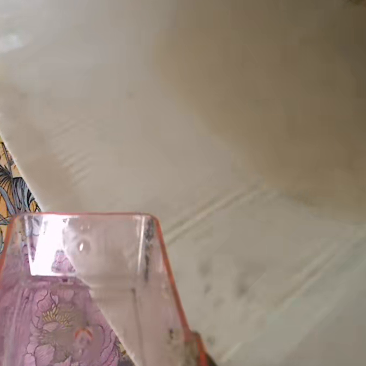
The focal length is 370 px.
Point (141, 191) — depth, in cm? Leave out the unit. 19.0
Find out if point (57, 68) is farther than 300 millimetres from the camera No
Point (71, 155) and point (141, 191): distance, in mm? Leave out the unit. 45
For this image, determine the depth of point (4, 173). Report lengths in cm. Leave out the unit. 60.0
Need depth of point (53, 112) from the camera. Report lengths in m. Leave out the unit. 0.206
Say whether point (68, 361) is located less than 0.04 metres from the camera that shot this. No
